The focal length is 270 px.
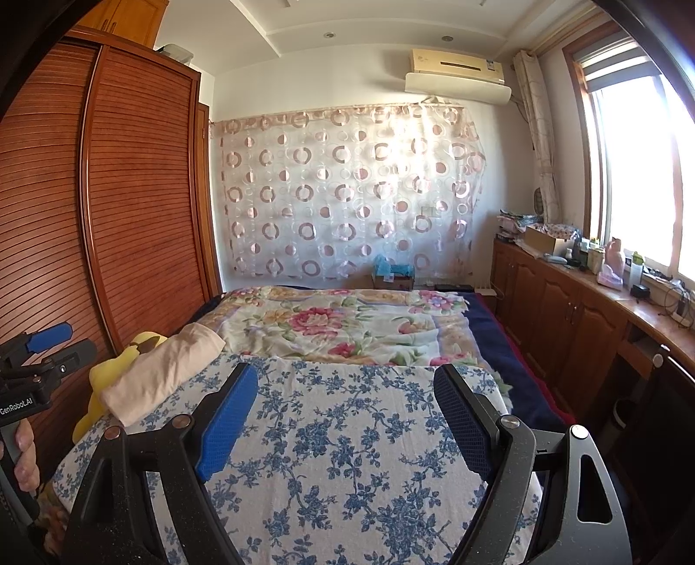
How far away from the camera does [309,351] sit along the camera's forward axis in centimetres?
94.6

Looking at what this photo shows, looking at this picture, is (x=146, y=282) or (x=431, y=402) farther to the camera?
(x=146, y=282)

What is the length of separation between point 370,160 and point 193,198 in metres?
1.32

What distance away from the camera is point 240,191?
6.784 feet

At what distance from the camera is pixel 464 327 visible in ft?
3.60

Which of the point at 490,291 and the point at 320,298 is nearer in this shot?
the point at 320,298

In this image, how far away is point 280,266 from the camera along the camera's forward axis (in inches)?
89.14

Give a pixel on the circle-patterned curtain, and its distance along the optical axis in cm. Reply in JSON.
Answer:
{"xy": [348, 191], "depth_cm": 199.9}

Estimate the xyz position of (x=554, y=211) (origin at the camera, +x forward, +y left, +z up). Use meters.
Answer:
(1.489, -1.495, 0.644)

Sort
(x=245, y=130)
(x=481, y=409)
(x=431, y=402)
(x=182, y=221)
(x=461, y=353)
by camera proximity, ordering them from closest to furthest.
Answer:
1. (x=481, y=409)
2. (x=431, y=402)
3. (x=461, y=353)
4. (x=182, y=221)
5. (x=245, y=130)

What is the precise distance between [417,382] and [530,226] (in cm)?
171.3

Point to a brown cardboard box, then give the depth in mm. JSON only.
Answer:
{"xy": [397, 282], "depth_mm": 1958}

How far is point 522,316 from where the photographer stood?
158.0cm

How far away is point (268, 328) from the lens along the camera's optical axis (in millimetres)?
1121

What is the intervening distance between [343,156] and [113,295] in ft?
5.90

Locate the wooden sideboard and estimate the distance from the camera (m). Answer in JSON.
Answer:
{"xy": [565, 304], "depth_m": 1.102}

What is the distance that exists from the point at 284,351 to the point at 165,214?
2.763ft

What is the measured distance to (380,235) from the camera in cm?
209.5

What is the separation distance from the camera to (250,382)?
107mm

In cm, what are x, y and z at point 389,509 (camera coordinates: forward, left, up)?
(19.9, -3.9, -19.6)
